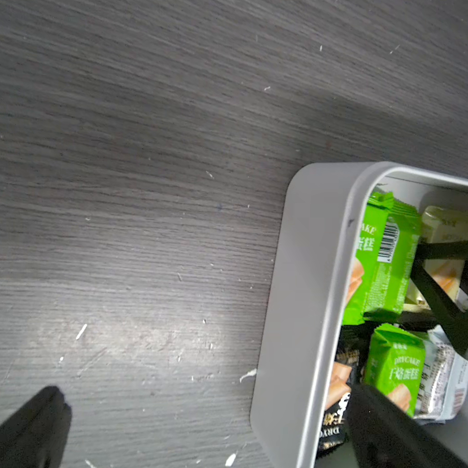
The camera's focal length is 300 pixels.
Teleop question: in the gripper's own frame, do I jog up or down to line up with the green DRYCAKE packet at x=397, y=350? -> down
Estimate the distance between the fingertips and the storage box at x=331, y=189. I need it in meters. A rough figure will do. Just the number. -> 0.11
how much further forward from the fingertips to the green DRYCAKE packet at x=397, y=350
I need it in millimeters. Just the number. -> 82
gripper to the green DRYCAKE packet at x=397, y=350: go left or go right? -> right
